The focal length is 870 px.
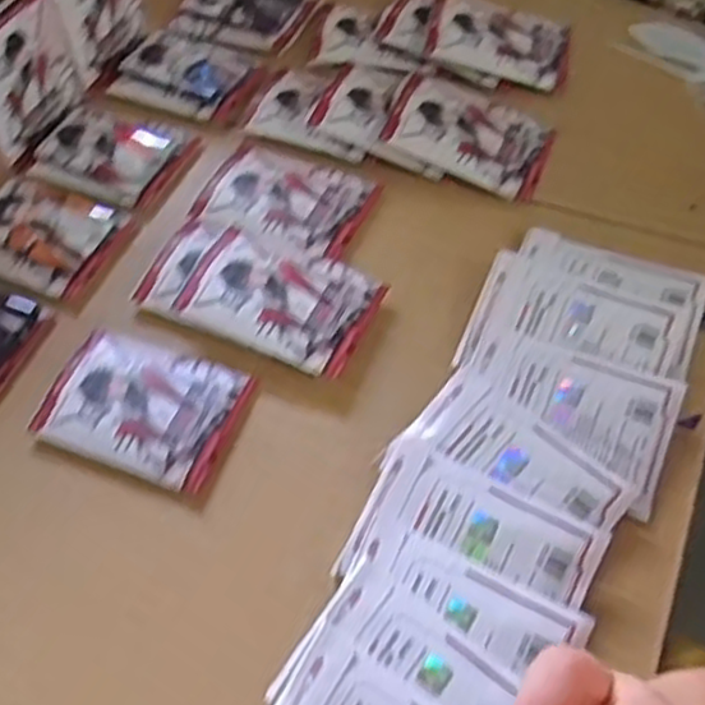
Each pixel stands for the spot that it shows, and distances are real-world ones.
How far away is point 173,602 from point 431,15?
0.446 metres

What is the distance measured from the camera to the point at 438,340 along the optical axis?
495 mm

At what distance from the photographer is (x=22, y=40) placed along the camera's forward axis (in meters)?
0.531

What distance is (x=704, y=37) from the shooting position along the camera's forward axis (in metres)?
0.647

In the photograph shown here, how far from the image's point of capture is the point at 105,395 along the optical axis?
0.463 m

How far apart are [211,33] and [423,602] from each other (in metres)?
0.467

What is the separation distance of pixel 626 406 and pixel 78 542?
0.283 metres

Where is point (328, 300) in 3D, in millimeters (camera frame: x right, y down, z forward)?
(-14, -29, 488)

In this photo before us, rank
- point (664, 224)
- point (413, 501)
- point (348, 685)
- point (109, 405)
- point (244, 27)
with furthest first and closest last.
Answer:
1. point (244, 27)
2. point (664, 224)
3. point (109, 405)
4. point (413, 501)
5. point (348, 685)

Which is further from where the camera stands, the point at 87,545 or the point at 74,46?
the point at 74,46

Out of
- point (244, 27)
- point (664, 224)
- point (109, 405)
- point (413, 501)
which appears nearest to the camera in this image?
point (413, 501)

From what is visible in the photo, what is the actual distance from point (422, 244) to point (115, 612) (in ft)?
0.890

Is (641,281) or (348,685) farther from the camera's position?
(641,281)

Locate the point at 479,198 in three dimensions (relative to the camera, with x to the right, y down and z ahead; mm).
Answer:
(80, -97, 550)

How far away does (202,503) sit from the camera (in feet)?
1.444

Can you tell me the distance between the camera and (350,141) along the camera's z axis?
0.562 meters

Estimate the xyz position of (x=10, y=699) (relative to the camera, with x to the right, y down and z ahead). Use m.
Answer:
(-0.154, 0.156, 0.390)

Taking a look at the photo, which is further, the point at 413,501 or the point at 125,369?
the point at 125,369

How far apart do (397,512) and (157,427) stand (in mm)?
133

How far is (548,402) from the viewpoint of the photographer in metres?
0.450

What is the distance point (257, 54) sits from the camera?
63.6cm

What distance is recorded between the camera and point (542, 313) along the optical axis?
479 millimetres

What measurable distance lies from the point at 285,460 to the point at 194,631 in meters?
0.096
